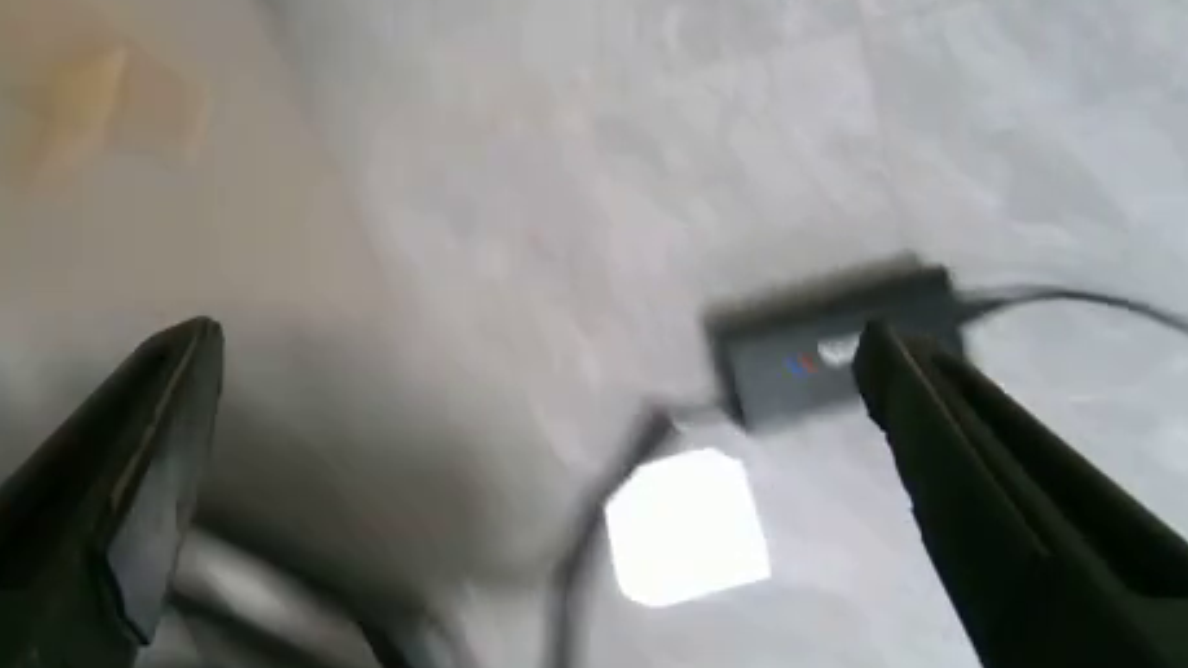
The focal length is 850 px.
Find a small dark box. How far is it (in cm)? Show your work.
Pixel: (788, 337)
Edge pixels: (720, 375), (958, 306)
Apparent size = √((958 − 720)² + (375 − 306)²) = 248 px
True size ≈ 21.4 cm
Distance from the camera = focal length × true size ÷ apparent size = 850 × 21.4 ÷ 248 = 73.3 cm
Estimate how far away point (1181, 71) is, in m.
0.711
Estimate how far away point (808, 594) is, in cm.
75.7
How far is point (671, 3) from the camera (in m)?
0.737
